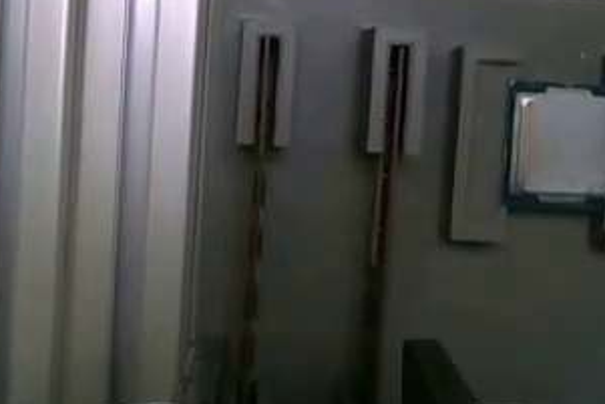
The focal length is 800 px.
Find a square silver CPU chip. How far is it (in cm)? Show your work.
Position in the image: (565, 127)
Endpoints: (563, 208), (569, 87)
Span in the image = sqrt((569 - 563)^2 + (208 - 87)^2) = 121 px
True span: about 3.5 cm
Distance = focal length * true span / span in the image = 800 * 3.5 / 121 = 23.1 cm
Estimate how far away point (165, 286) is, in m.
0.25
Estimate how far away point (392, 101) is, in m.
0.23
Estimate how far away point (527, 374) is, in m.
0.24
